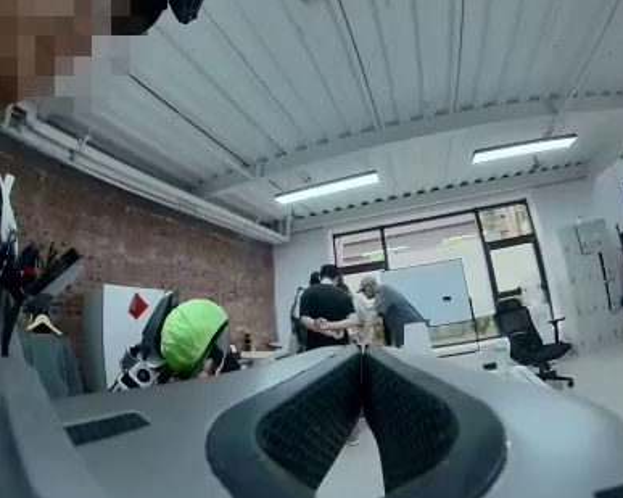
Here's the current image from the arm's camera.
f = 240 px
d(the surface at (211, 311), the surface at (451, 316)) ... 3.36 m
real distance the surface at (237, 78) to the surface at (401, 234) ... 3.35 m
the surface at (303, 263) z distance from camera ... 4.35 m
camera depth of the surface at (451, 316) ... 2.89 m
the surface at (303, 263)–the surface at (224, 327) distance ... 4.03 m
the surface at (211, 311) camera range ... 0.31 m
